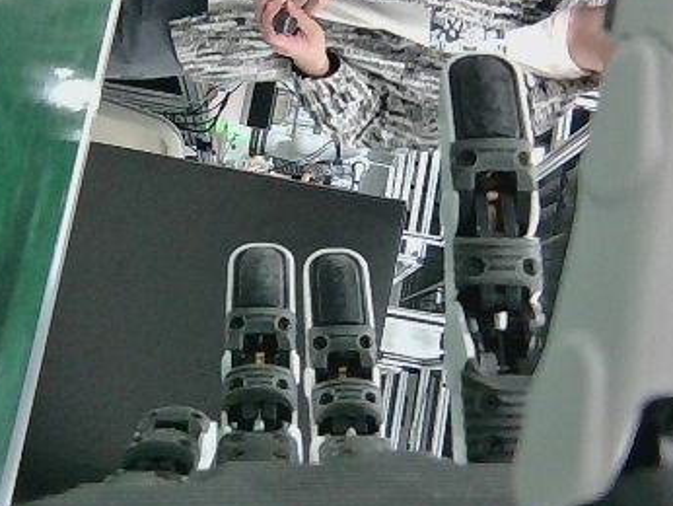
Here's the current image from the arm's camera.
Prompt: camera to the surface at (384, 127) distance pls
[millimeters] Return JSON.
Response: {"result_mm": 1243}

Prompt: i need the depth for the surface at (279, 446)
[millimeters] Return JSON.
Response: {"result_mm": 201}

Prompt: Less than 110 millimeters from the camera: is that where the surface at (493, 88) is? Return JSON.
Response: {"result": false}

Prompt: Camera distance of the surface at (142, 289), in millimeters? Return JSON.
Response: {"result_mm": 564}

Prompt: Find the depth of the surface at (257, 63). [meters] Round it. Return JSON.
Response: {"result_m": 1.20}

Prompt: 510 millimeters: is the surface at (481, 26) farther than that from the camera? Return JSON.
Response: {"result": true}

